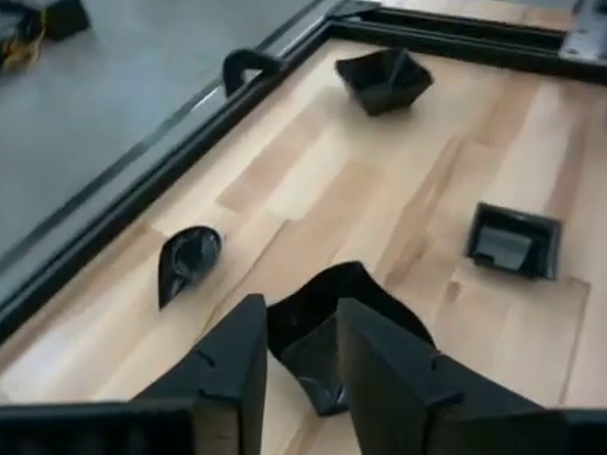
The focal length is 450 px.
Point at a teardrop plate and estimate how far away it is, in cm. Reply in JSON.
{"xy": [187, 258], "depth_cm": 36.6}
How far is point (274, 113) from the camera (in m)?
0.505
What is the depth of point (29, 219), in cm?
174.7
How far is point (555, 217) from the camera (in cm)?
36.1
